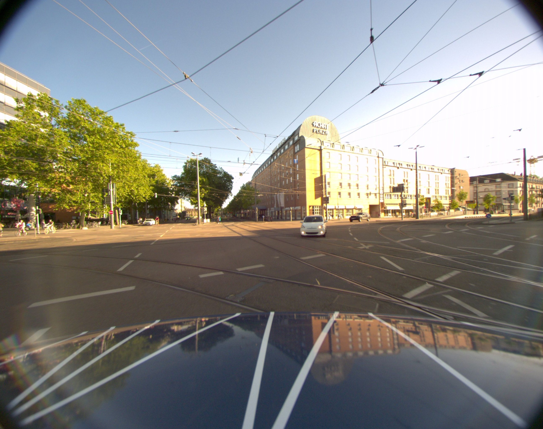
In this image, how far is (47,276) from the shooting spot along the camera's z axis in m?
5.76

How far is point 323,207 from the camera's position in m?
52.9

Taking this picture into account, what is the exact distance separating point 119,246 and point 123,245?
43 cm

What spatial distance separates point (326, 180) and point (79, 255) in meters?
52.0

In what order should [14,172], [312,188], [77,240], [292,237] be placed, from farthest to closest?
1. [312,188]
2. [14,172]
3. [77,240]
4. [292,237]

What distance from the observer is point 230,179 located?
213 feet

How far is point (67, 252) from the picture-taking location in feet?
32.6

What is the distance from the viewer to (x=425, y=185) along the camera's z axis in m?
74.0

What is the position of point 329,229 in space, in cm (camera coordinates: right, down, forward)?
(638, 142, 2125)

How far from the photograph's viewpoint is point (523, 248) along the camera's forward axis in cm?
806

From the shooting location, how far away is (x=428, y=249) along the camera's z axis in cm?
829

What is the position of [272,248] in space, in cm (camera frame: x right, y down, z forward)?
(2, 162, 960)

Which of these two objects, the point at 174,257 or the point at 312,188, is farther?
the point at 312,188

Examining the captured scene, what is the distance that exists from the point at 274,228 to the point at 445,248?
16.6 meters

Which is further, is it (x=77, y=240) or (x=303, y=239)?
(x=77, y=240)

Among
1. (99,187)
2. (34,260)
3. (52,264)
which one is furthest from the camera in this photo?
(99,187)

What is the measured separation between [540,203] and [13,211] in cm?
11026

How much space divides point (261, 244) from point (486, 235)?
15.7m

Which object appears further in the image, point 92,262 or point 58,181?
point 58,181

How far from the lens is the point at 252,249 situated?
9.51m

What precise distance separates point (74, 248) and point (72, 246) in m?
2.05

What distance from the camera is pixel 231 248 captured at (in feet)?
32.6

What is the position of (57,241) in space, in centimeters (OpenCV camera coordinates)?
(-1622, 190, 1440)
